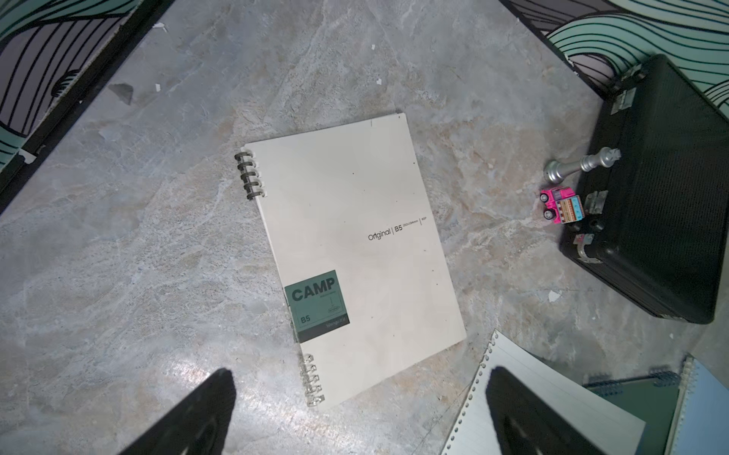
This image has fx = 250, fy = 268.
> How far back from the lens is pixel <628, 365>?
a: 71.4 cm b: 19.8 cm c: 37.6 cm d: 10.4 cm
c
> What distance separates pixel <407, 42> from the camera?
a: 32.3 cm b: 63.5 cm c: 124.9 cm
a
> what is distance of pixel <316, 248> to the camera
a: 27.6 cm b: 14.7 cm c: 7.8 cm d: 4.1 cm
a
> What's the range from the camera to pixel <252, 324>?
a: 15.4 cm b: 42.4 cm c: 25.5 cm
c
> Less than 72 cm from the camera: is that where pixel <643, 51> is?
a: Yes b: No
a
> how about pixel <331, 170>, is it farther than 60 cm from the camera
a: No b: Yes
a
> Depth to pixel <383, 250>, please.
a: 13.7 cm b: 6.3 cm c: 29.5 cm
c
